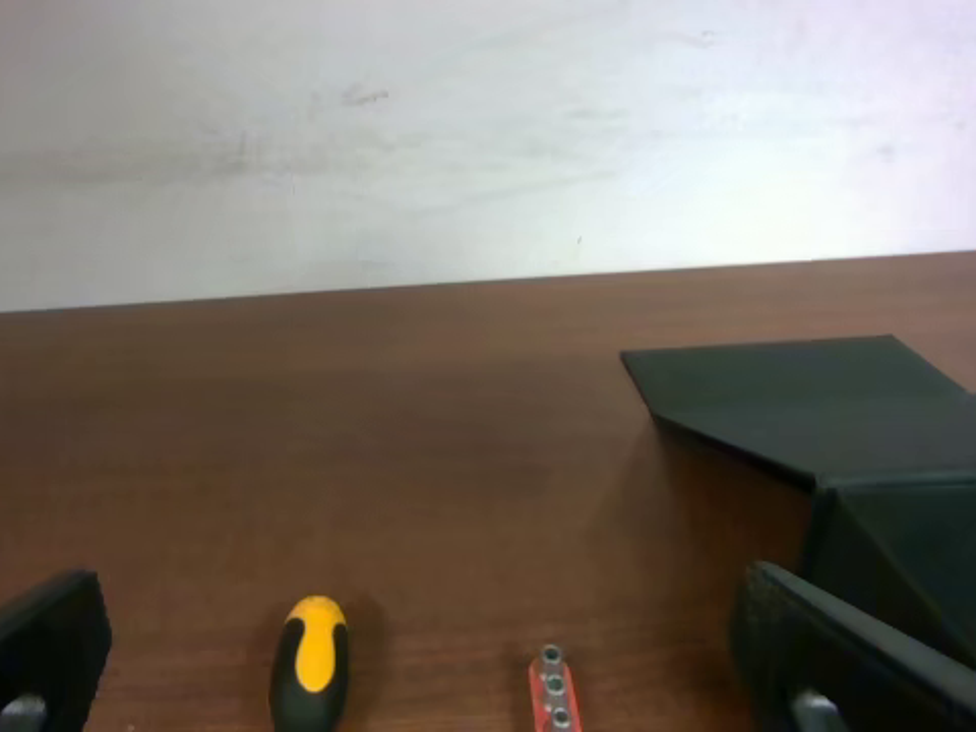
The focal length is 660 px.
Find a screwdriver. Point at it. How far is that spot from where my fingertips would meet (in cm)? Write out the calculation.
Where the fingertips would meet: pixel (415, 601), depth ≈ 9.5 cm
Screwdriver: pixel (310, 669), depth ≈ 24.4 cm
Forward = object depth − fingertip depth = 24.4 − 9.5 = 14.9 cm
Right of the fingertips ≈ -4.1 cm
Down from the fingertips ≈ 7.8 cm
Distance = √(forward² + right² + down²) = √(14.9² + (-4.1)² + 7.8²) = 17.3 cm
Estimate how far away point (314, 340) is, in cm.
53.6
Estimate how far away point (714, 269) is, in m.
0.624
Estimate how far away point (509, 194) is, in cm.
58.4
